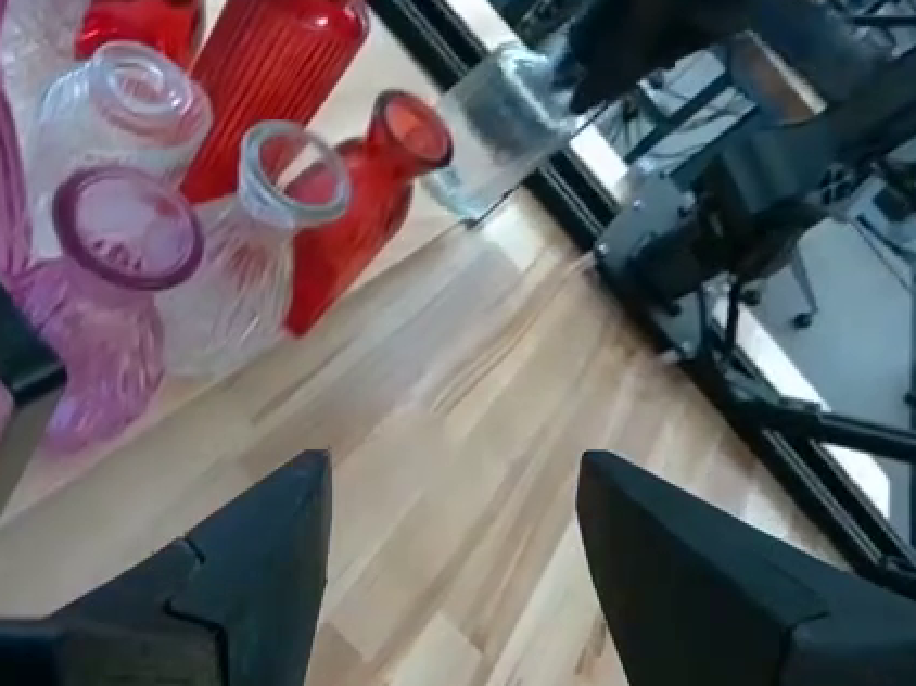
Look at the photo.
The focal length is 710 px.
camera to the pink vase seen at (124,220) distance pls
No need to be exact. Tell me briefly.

Somewhere near 18 centimetres.

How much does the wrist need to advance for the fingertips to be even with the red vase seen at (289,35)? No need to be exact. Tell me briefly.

19 centimetres in the pointing direction.

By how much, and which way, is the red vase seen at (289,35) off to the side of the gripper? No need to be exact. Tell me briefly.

About 5 centimetres to the left, I think.

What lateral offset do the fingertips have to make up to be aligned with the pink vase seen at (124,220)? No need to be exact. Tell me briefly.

About 8 centimetres to the left.

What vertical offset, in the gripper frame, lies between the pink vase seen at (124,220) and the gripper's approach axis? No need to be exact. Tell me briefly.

3 centimetres up in the tool frame.

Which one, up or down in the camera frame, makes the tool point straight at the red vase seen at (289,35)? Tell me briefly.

Up.

